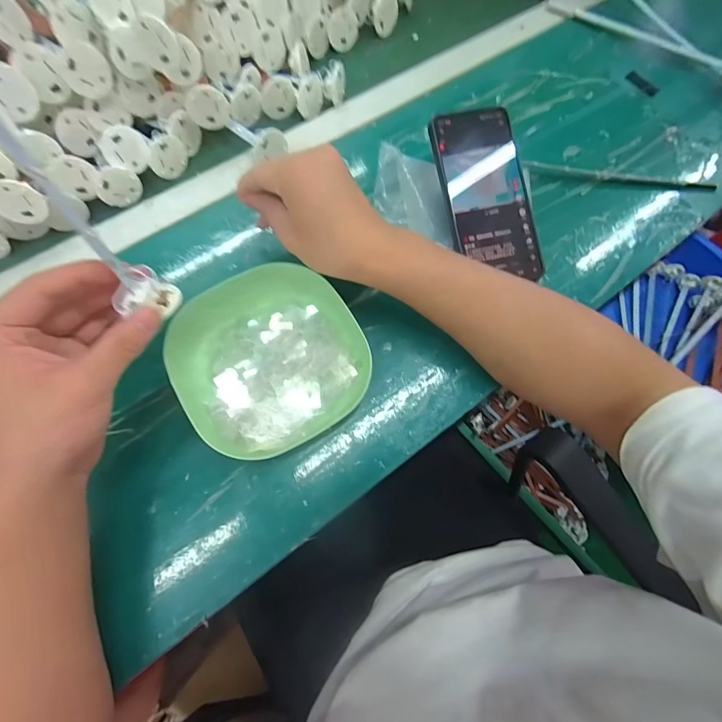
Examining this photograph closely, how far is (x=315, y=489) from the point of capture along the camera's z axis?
27.4cm

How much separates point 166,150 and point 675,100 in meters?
0.578

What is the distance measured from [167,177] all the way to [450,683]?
0.525 metres

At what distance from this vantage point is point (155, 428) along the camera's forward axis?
27.9 centimetres

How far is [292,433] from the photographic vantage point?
276 millimetres

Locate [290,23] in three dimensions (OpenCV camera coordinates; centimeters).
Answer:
(-7.8, -37.2, 39.7)

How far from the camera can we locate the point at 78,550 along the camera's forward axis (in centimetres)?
20.9

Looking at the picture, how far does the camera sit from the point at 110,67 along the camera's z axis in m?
0.326

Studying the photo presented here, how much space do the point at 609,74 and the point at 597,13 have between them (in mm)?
95

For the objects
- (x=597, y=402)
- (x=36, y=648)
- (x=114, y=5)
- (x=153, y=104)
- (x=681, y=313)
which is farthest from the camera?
(x=681, y=313)

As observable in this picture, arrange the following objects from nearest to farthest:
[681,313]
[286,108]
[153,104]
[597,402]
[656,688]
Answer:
[656,688] → [597,402] → [153,104] → [286,108] → [681,313]

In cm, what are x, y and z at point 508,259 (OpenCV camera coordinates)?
(13.4, -9.3, 33.2)

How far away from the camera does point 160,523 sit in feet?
0.853

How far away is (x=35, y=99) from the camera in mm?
302

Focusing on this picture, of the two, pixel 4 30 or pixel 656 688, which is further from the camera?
pixel 4 30

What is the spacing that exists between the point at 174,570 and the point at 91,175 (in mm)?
346

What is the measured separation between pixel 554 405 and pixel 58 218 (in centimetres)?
47.5

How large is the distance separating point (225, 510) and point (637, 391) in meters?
0.311

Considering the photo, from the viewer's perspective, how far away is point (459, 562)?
16.53 inches

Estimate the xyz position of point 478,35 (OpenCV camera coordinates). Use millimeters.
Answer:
(150, -419, 468)

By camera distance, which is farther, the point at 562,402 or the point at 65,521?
the point at 562,402

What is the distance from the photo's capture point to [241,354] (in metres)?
0.297
